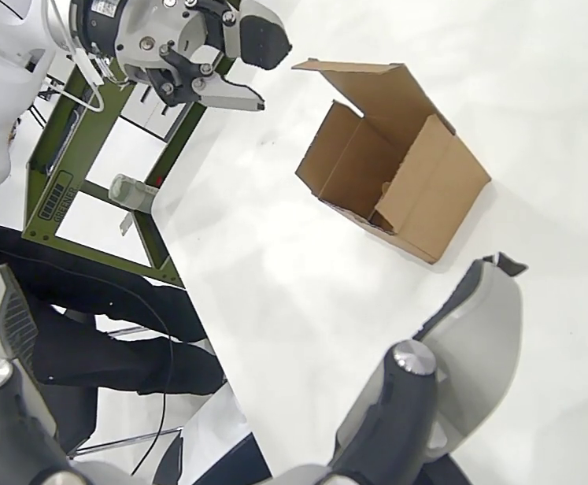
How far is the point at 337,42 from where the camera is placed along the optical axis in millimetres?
502

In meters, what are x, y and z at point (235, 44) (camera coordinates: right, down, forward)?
(-0.045, -0.153, 0.284)

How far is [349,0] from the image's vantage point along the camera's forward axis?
19.96 inches

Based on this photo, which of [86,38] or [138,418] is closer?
[86,38]

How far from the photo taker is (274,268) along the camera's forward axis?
0.468 metres

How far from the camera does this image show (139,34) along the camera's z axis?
0.859 ft

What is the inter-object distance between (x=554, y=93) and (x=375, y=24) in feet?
0.754

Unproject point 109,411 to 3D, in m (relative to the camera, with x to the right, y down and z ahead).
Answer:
(-0.844, 0.779, 1.593)

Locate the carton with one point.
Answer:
[395, 157]

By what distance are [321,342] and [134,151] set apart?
2.320 metres

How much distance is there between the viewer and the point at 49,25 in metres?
0.265

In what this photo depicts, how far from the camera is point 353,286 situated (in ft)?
1.279

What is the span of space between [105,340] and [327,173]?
2.497ft

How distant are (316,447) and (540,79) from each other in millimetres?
371

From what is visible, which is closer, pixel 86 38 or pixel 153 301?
pixel 86 38

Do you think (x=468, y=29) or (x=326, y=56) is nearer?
(x=468, y=29)

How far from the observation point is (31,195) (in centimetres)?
72.0

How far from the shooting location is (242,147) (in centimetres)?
58.2
